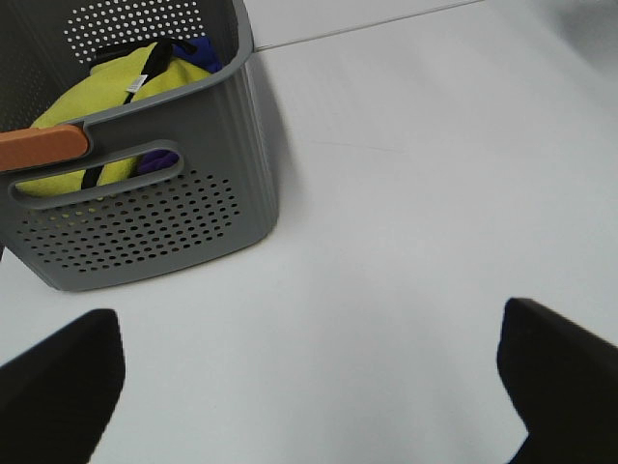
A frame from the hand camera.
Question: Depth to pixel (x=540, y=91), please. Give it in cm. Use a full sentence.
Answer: The distance from the camera to pixel (x=540, y=91) is 54.4 cm.

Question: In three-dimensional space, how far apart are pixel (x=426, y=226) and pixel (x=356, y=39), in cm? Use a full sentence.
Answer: The estimated distance from pixel (x=356, y=39) to pixel (x=426, y=226) is 33.4 cm.

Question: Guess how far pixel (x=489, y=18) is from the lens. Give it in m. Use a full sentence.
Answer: The distance between the lens and pixel (x=489, y=18) is 0.650 m.

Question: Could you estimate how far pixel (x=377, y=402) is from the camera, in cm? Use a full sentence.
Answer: Pixel (x=377, y=402) appears at a camera distance of 34.4 cm.

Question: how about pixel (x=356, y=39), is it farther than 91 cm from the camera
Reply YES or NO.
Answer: NO

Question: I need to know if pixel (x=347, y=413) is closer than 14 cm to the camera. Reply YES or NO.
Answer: NO

